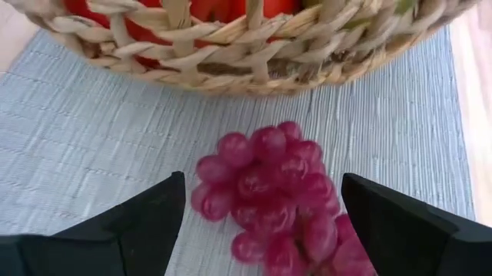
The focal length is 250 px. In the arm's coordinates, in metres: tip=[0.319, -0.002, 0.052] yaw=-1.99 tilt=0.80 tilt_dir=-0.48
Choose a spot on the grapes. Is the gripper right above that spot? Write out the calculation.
Grapes: pixel (277, 192)
Spot straight below the gripper: (264, 188)
Gap right in the image: about 0.007 m
Gap up in the image: about -0.001 m
Image right, in the arm's axes = (cos(yaw), sin(yaw)) = (cos(-1.99), sin(-1.99)) = (-0.407, -0.913)
Image up, in the arm's axes = (-sin(yaw), cos(yaw)) = (0.913, -0.407)
Move = gap right * image right + gap up * image up = 0.007 * (-0.407, -0.913) + (-0.001) * (0.913, -0.407) = (-0.004, -0.006) m
Goal = tip + move = (0.319, -0.002) + (-0.004, -0.006) = (0.315, -0.008) m
Length of the move = sqrt((-0.004)^2 + (-0.006)^2) = 0.007 m
Lined up (within 0.02 m)? 0.007 < 0.02, so yes
